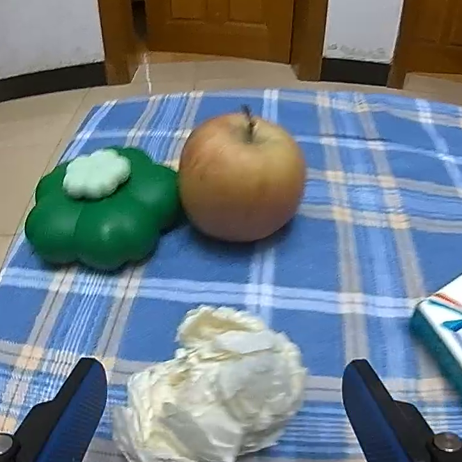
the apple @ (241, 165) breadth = 6.6 cm
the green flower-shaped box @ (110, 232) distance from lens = 19.1 cm
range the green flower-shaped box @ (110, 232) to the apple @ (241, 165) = 7.3 cm
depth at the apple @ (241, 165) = 17.9 cm
